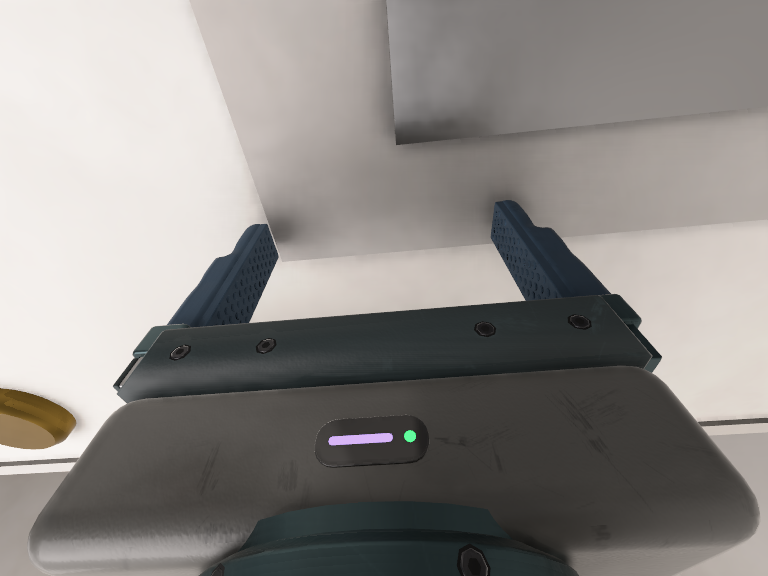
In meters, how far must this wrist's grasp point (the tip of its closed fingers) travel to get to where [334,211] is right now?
0.03

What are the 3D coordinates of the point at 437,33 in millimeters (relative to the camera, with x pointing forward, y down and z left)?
(112, -89, -19)

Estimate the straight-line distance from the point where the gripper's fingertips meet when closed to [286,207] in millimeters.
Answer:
50

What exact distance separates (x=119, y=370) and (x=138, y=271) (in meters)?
0.11

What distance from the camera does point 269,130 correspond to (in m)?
0.14

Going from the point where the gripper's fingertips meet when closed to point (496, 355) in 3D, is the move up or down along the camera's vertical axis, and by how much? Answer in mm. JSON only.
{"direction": "down", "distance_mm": 43}

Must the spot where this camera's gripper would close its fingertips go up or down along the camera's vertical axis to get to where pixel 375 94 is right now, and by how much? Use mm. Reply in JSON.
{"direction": "up", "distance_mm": 51}

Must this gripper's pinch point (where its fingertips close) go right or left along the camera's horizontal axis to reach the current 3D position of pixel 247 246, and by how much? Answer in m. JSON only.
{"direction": "left", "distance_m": 0.059}

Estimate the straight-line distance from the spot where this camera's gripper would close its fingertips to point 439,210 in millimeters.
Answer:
33

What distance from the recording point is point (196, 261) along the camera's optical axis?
0.621ft

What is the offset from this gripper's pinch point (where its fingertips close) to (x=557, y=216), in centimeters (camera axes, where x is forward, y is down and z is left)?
(0.7, -0.9, -9.3)

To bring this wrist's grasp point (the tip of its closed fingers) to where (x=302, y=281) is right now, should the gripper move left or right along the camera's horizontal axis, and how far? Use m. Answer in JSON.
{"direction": "left", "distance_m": 0.050}

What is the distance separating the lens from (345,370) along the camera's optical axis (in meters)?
0.07

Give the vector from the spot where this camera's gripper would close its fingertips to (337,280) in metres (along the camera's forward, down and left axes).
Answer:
(0.038, 0.025, 0.028)

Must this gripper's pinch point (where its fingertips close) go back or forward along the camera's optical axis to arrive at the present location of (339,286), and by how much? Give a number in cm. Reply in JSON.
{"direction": "forward", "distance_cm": 4.1}

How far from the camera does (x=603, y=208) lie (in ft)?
0.54

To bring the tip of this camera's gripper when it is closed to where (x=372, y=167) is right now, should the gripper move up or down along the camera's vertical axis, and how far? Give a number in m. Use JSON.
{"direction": "up", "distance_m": 0.028}

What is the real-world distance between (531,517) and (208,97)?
0.576 ft

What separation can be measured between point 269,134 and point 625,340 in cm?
14.9

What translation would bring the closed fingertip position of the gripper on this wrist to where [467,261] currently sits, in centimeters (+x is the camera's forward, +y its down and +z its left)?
(3.0, 1.3, -5.2)
